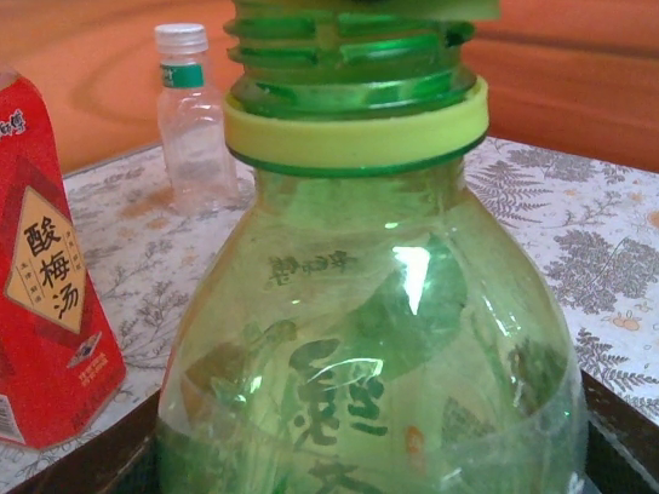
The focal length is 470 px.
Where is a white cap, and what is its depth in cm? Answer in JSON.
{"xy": [175, 39], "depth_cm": 37.4}
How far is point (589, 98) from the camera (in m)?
0.602
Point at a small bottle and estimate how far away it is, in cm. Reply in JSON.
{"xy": [199, 164], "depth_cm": 41.9}
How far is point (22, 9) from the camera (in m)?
0.470
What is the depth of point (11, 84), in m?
0.180
